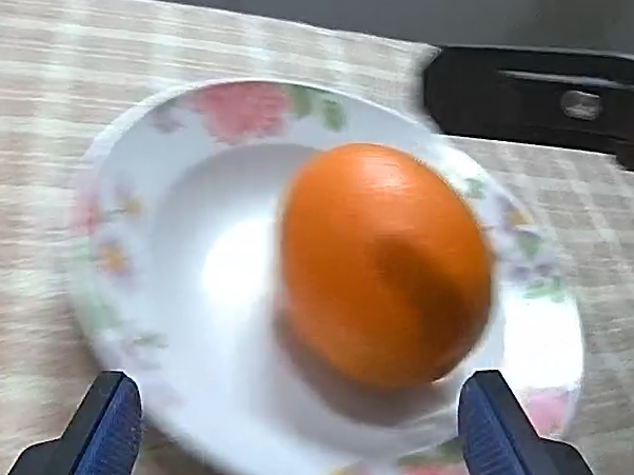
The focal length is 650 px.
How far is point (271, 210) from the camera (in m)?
0.251
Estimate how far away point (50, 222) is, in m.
0.220
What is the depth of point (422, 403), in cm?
21.0
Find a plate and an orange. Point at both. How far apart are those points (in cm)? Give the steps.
Plate: at (114, 297), depth: about 17.7 cm
Orange: at (382, 265), depth: about 18.2 cm
Difference in the image plane: about 7.6 cm
Depth difference = 18.2 - 17.7 = 0.5 cm
Distance = sqrt(difference in the image plane^2 + depth difference^2) = sqrt(7.6^2 + 0.5^2) = 7.6 cm
